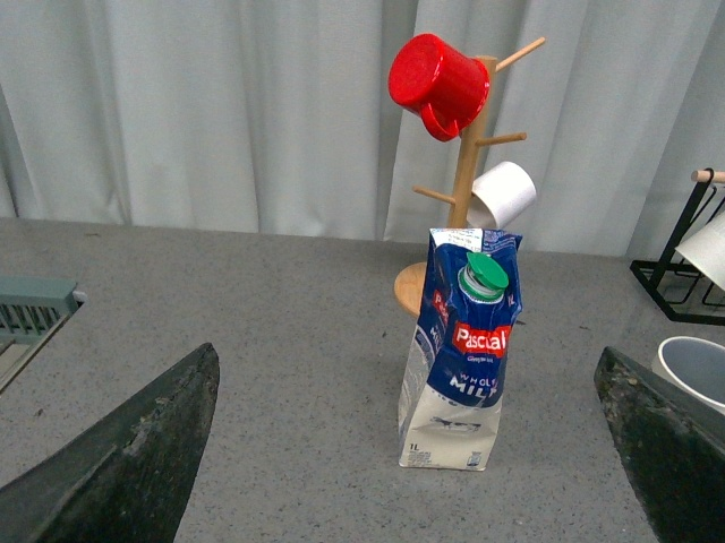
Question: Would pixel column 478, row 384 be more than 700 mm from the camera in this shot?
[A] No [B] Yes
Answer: A

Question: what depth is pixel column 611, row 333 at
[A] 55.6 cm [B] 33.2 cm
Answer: A

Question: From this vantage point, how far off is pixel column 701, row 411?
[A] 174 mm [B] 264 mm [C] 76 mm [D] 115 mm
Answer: C

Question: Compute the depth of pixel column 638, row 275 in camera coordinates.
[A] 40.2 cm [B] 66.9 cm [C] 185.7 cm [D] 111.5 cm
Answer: B

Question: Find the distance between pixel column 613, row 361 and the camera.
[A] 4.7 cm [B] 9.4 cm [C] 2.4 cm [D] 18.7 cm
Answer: B

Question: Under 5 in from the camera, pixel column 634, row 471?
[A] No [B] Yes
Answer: B

